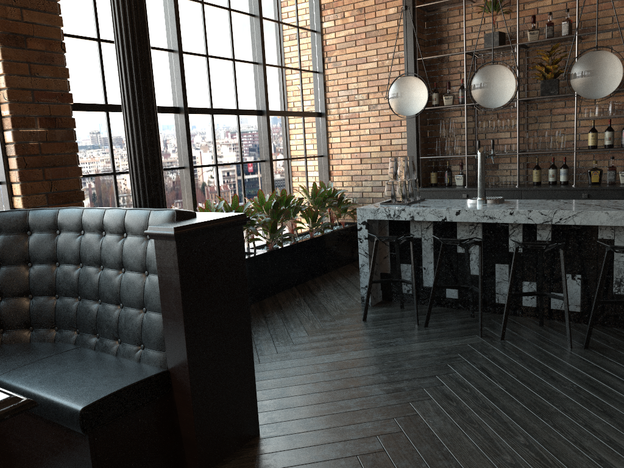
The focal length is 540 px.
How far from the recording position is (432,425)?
9.12 feet

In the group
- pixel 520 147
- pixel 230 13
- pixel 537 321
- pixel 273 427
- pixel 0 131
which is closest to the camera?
pixel 273 427

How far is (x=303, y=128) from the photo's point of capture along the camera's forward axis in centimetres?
677

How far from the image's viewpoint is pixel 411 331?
4.17 m

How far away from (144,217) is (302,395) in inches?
56.1

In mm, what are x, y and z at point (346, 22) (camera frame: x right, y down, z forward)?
(426, -2622, 6691)

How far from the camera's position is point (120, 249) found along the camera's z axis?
2.66 metres

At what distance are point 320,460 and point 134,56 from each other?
7.88ft

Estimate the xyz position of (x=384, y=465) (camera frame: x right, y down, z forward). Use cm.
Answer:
(33, 105, 246)

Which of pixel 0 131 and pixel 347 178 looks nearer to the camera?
pixel 0 131

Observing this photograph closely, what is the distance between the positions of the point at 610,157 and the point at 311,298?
137 inches

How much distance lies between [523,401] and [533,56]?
4.33 m

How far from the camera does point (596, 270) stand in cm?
399

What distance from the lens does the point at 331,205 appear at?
21.0ft

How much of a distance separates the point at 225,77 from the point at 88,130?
174 centimetres

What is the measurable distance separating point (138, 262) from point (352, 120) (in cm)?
475

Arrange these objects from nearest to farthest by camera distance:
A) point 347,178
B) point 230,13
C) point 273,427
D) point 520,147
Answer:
point 273,427
point 230,13
point 520,147
point 347,178

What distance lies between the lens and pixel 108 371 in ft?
7.98

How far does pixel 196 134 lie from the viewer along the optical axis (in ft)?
17.4

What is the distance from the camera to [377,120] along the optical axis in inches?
262

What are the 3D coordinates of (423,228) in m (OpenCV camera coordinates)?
(0.97, -0.05, 4.70)

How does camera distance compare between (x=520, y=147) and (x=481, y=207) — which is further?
(x=520, y=147)
